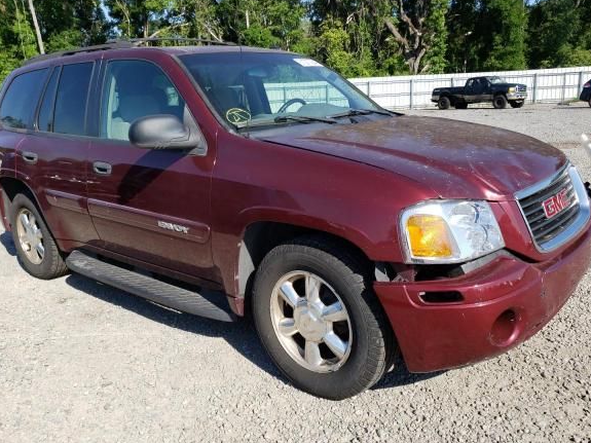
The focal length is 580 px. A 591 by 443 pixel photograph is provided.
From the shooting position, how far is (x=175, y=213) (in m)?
3.54

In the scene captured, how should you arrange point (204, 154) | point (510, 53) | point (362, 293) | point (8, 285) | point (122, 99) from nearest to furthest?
1. point (362, 293)
2. point (204, 154)
3. point (122, 99)
4. point (8, 285)
5. point (510, 53)

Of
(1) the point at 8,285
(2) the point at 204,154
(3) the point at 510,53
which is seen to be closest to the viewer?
(2) the point at 204,154

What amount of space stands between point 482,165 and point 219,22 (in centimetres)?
4791

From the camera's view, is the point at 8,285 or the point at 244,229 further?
the point at 8,285

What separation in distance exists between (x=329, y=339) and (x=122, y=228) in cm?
176

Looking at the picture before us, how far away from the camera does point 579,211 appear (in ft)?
11.0

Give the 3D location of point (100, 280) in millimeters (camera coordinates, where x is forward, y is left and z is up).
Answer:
(4263, 1436, -431)

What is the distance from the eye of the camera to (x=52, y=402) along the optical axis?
3.28m

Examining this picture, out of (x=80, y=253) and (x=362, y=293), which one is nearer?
(x=362, y=293)

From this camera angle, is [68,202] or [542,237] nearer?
[542,237]

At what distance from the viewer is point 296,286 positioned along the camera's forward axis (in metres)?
3.16

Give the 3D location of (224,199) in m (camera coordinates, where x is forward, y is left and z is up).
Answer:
(3.24, 0.40, 0.12)

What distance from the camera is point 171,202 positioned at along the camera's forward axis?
11.6 feet

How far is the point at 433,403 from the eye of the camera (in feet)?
10.0

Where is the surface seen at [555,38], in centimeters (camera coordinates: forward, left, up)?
(4583, -2037, 1433)

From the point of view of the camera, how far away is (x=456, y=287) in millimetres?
2542

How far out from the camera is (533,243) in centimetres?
274

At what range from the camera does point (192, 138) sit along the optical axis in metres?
3.37

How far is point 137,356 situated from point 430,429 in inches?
76.2

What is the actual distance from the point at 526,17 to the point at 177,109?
49.0 meters

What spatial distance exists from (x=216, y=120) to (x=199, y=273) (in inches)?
37.5

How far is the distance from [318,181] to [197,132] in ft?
3.06
